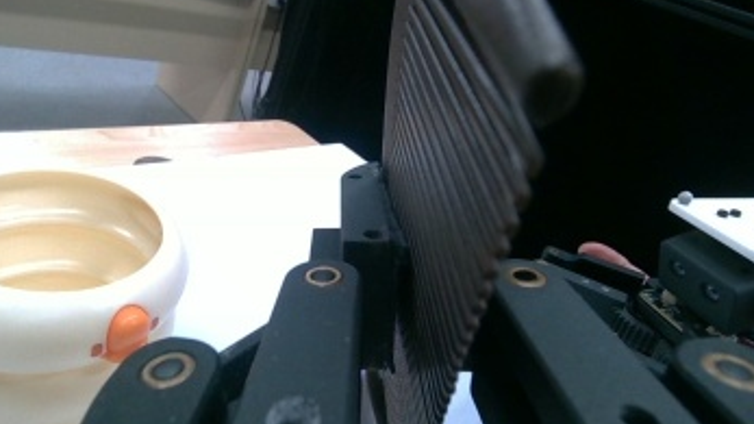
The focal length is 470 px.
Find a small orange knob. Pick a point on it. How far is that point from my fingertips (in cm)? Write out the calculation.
Where the fingertips would meet: pixel (389, 206), depth ≈ 11.2 cm
Small orange knob: pixel (129, 331), depth ≈ 16.8 cm
Ahead = object depth - fingertip depth = 16.8 - 11.2 = 5.6 cm
Right of the fingertips ≈ -8.8 cm
Down from the fingertips ≈ 4.6 cm
Distance = √(ahead² + right² + down²) = √(5.6² + (-8.8)² + 4.6²) = 11.4 cm
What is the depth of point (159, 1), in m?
1.523
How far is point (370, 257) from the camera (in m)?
0.089
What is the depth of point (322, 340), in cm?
6.2
